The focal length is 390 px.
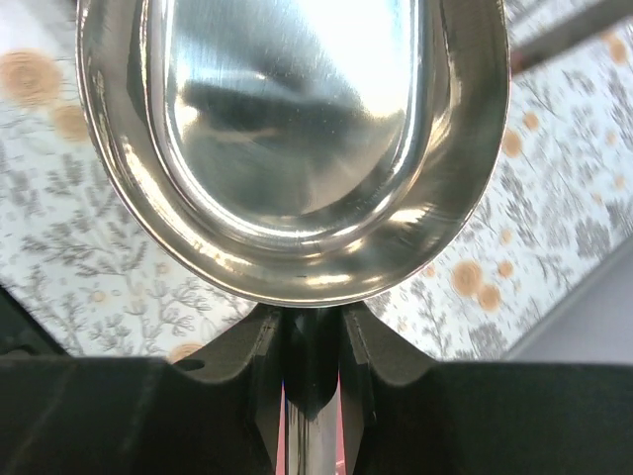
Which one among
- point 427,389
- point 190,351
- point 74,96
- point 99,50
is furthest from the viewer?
point 190,351

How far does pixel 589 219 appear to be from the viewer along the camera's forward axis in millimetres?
486

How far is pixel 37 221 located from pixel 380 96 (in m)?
0.300

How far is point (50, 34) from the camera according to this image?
11.44 inches

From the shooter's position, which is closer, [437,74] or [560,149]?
[437,74]

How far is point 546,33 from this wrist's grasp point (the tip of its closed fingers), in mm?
238

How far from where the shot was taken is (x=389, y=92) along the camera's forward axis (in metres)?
0.118

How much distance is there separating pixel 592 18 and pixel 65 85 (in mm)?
366

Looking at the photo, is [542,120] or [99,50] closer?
[99,50]

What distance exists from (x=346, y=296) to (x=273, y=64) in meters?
0.068

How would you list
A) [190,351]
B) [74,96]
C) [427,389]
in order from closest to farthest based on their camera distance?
[427,389] → [74,96] → [190,351]

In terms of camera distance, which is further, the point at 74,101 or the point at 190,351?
the point at 190,351

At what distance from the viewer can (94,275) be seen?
315 mm

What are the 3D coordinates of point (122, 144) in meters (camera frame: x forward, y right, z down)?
(0.098, -0.049, -0.025)

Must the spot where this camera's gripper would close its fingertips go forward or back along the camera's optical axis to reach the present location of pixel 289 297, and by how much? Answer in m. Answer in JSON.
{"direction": "back", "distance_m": 0.043}

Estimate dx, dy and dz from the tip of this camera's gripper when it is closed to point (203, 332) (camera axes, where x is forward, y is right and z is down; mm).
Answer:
(198, -100, 61)

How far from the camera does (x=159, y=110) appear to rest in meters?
0.103

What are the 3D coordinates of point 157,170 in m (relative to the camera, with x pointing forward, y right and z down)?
(0.103, -0.042, -0.019)

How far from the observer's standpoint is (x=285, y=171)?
0.112m

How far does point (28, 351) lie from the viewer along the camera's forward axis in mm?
305

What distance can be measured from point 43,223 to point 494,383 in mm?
353

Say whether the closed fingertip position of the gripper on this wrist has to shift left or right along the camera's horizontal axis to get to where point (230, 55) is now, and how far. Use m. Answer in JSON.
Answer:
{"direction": "left", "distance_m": 0.022}

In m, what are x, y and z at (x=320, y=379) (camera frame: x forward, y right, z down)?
(0.111, 0.001, 0.039)

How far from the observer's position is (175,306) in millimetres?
338

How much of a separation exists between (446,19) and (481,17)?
0.033 ft

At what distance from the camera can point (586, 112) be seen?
46.8cm
